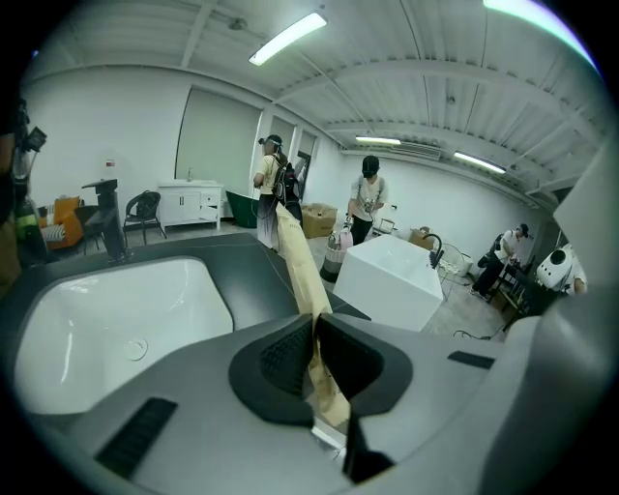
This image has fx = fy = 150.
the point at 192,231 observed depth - 2.08 meters.
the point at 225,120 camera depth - 2.10 meters.
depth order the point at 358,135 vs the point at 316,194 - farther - The point at 316,194.
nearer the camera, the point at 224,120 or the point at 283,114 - The point at 224,120.
